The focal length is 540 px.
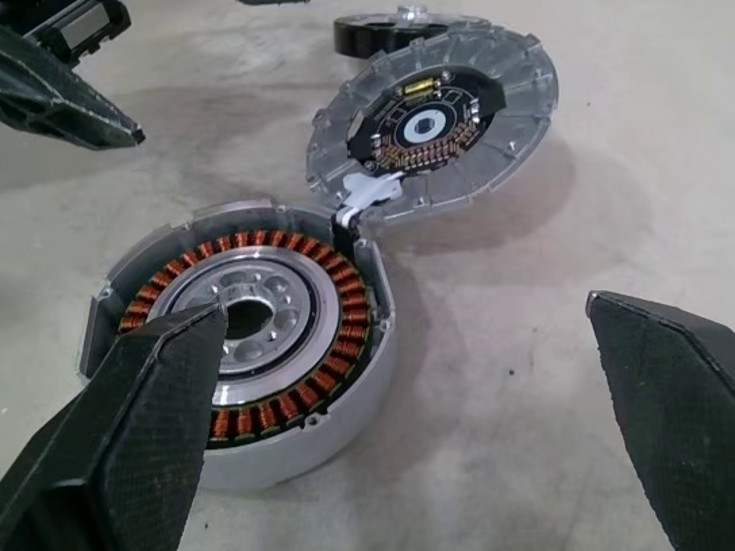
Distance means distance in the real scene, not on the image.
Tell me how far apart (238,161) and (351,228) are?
9.5cm

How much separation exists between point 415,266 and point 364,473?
0.073m

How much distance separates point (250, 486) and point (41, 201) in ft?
0.569

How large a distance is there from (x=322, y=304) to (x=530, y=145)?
8.2cm

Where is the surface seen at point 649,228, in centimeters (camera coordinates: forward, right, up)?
(18.8, 9.9, 1.6)

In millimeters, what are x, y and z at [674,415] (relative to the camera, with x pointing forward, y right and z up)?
(76, 44, -20)

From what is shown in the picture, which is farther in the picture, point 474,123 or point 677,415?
point 474,123

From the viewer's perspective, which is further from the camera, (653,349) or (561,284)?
(561,284)

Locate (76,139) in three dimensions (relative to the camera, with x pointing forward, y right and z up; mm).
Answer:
(154, -85, 40)

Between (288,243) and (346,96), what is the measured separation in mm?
74

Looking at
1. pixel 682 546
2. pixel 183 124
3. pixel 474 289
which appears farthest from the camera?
pixel 183 124

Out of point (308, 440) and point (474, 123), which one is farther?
point (474, 123)

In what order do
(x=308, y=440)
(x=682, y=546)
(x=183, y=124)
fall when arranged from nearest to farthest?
(x=682, y=546), (x=308, y=440), (x=183, y=124)

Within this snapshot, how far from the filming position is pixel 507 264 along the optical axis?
0.602 feet

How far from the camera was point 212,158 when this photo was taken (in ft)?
0.796

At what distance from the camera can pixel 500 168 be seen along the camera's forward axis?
16.8 centimetres

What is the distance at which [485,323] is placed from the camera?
0.556ft

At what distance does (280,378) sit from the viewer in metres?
0.137

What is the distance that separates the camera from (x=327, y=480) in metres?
0.143

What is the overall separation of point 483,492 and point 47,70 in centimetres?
16.0

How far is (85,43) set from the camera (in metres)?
0.185

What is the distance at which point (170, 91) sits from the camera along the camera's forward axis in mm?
280

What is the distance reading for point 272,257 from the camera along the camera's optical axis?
16.3cm
